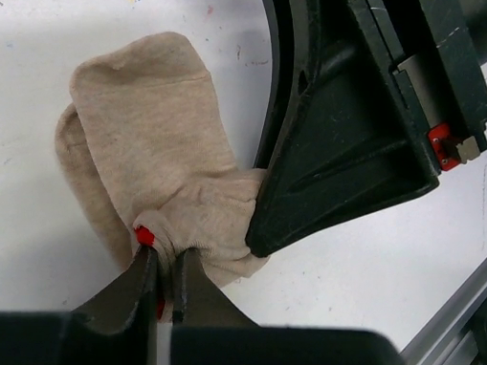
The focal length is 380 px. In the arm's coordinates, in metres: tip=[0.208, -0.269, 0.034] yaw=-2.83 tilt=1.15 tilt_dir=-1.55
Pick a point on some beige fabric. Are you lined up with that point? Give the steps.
Beige fabric: pixel (145, 155)
Where the gripper would land if lowered straight down: (147, 253)
Offset right in the picture ≈ -0.010 m
Offset up in the picture ≈ 0.040 m
Picture right, in the arm's axes = (cos(yaw), sin(yaw)) = (cos(-2.83), sin(-2.83)) = (-0.952, -0.307)
Picture up, in the arm's axes = (-sin(yaw), cos(yaw)) = (0.307, -0.952)
Move = offset right * picture right + offset up * picture up = -0.010 * (-0.952, -0.307) + 0.040 * (0.307, -0.952) = (0.022, -0.035) m
New position = tip + move = (0.208, -0.269) + (0.022, -0.035) = (0.230, -0.304) m
Distance to move = sqrt(0.022^2 + (-0.035)^2) = 0.041 m
Lined up (within 0.02 m)? 0.041 >= 0.02, so no
